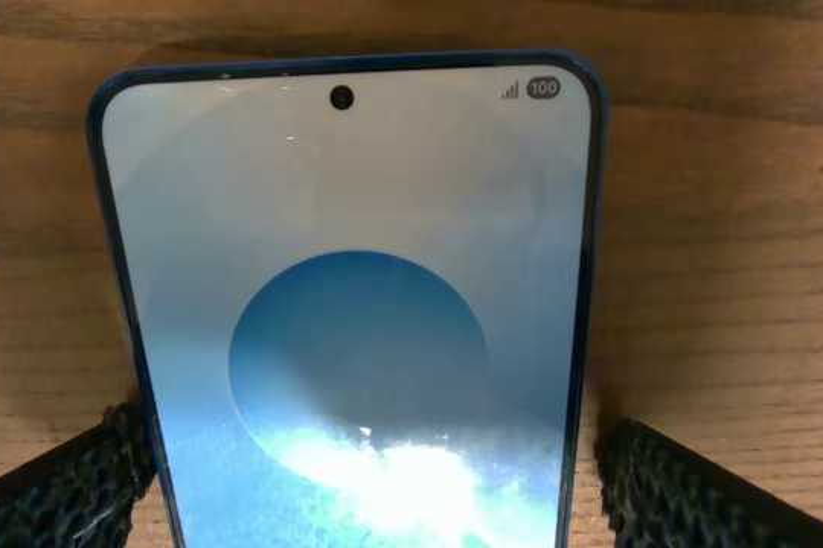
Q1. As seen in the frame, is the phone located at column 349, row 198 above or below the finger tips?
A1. above

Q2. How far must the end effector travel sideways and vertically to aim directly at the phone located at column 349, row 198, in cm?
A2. 0.3 to the left and 5.0 up

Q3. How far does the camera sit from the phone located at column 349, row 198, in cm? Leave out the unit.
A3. 7.3

